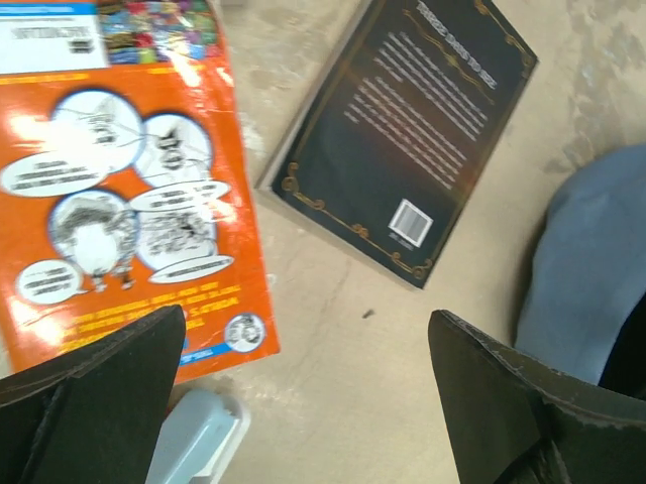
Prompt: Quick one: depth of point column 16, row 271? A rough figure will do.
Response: 20 cm.

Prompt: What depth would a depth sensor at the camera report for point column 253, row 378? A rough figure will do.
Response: 28 cm.

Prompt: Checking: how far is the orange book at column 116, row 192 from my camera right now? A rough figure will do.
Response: 21 cm.

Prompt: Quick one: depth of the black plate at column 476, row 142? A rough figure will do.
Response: Can't see any black plate.

